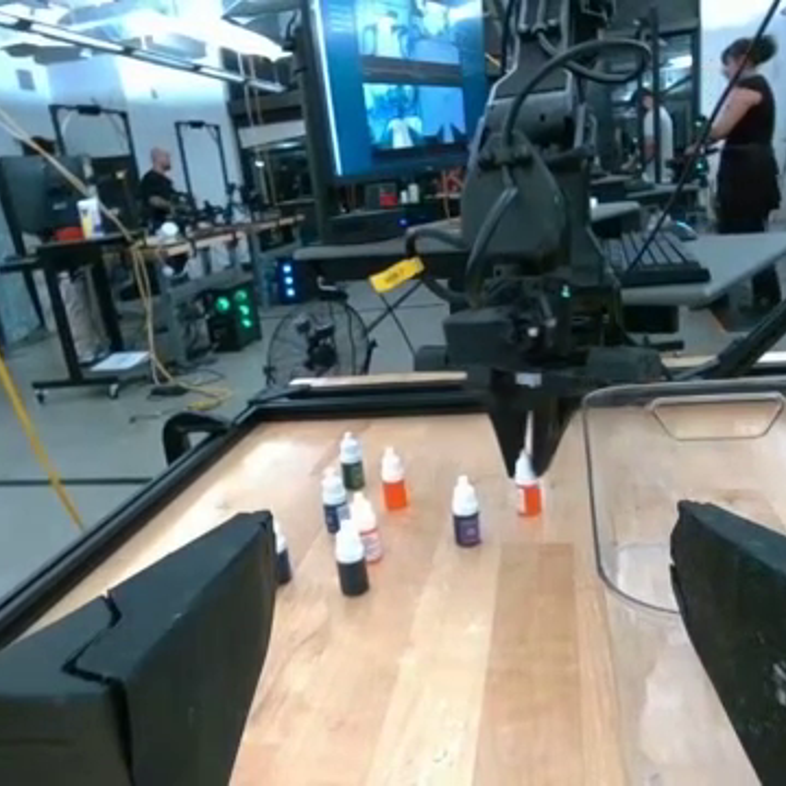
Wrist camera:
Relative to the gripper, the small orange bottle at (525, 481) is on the right.
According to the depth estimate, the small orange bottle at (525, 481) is 52.4 centimeters from the camera.
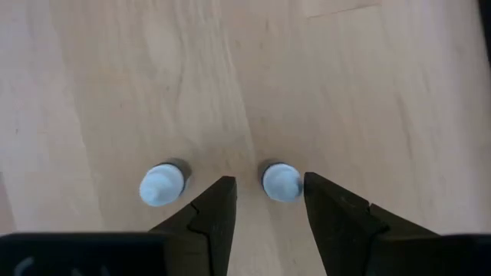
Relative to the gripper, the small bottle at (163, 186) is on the left.
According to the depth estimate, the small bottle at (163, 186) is 9.9 centimeters from the camera.
